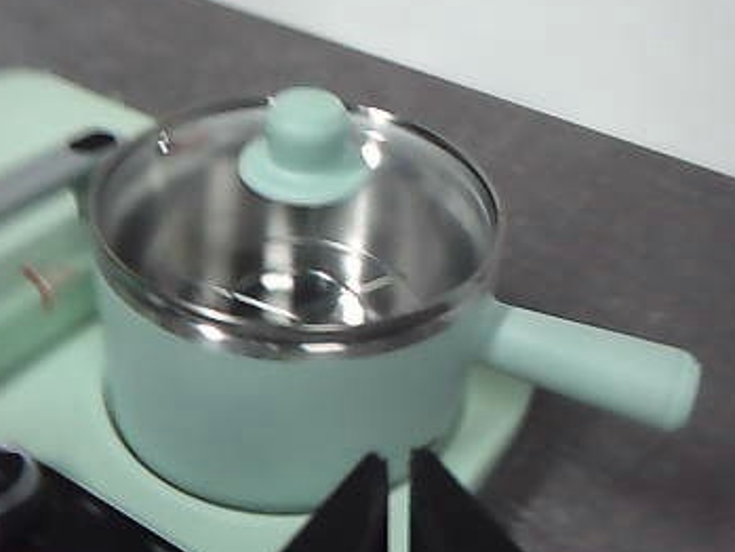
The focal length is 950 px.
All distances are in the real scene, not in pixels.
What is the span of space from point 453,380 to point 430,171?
3.64 inches

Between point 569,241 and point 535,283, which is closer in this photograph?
point 535,283

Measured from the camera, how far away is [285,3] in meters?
0.834

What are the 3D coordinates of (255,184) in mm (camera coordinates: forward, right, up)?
(347, -41, 34)

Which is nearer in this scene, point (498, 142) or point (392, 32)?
point (498, 142)

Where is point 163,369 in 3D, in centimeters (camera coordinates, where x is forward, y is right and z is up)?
(33.1, -7.0, -3.2)

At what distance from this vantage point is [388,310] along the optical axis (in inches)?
16.12

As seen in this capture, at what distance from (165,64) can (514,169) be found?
294mm

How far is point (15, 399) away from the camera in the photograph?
0.393 meters

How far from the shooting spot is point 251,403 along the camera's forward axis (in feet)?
1.062

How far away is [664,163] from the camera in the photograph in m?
0.707

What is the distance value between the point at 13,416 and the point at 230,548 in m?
0.109

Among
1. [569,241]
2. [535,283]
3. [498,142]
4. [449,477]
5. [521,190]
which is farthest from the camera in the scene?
[498,142]

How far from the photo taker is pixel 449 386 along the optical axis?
1.175ft

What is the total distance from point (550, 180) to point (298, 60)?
24.8 centimetres

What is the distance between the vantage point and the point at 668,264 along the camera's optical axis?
1.985ft

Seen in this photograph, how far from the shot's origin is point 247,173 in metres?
0.352

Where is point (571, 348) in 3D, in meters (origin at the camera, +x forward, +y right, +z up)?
(0.356, 0.077, -0.027)

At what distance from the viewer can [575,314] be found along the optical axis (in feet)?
1.824

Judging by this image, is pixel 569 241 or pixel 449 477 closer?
pixel 449 477

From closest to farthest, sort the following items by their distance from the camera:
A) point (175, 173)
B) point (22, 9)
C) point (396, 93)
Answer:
1. point (175, 173)
2. point (396, 93)
3. point (22, 9)

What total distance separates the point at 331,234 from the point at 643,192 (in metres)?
0.336
